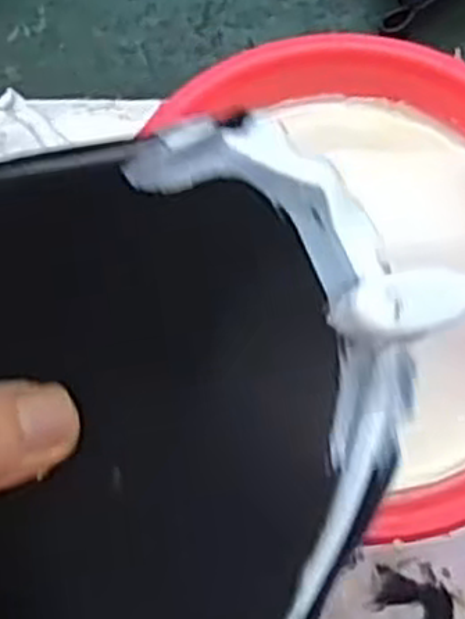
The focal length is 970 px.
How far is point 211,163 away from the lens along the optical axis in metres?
0.230

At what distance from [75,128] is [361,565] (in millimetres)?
230

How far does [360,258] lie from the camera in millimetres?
253

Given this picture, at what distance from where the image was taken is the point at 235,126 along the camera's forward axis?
0.233 meters

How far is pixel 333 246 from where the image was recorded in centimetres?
25.0

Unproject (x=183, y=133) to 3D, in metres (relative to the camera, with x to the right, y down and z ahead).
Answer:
(-0.011, -0.040, 0.222)

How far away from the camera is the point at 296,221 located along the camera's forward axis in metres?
0.246

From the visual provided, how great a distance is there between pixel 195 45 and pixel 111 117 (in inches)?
3.11

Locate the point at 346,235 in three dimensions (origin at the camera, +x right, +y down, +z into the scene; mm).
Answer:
(29, -19, 252)

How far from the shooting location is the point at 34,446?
9.37 inches

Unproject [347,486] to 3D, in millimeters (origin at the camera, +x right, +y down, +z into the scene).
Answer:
(26, 39, 236)

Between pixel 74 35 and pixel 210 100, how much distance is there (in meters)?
0.157

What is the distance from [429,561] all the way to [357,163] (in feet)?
0.548

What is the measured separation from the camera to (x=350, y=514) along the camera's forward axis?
0.763ft

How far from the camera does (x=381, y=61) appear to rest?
40.2 cm

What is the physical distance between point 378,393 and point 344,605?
203 millimetres

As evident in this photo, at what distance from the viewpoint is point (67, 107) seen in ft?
1.550
